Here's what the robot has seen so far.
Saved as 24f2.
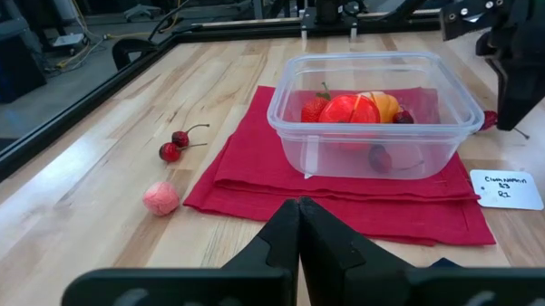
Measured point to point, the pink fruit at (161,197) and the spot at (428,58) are 12.8 inches apart.
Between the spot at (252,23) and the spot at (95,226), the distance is 26.7 inches.
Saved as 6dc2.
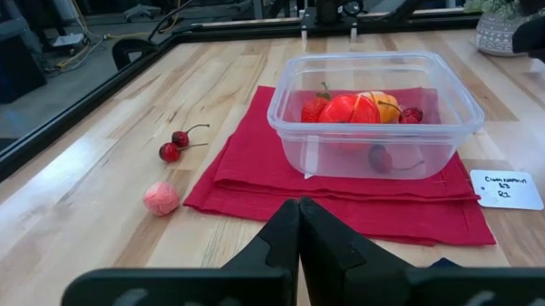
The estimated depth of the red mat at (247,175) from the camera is 11.7 inches.
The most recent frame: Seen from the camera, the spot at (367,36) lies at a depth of 26.7 inches.
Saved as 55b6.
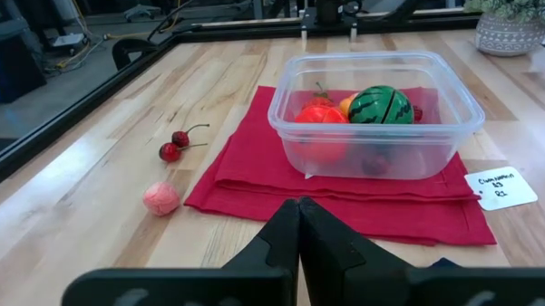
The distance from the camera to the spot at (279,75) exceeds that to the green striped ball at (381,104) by 9.3 inches.
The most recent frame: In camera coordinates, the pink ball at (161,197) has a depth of 10.2 inches.
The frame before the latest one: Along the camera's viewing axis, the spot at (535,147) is 12.4 inches out.
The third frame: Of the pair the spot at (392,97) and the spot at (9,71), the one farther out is the spot at (9,71).
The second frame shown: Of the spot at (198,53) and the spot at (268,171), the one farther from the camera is the spot at (198,53).
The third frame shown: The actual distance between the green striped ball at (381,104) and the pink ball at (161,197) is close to 8.5 inches.
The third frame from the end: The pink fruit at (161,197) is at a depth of 10.4 inches.
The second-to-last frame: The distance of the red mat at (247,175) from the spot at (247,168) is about 0.4 inches.
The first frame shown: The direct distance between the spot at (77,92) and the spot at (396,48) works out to 121.4 inches.
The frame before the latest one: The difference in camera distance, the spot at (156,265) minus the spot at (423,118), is -4.4 inches.
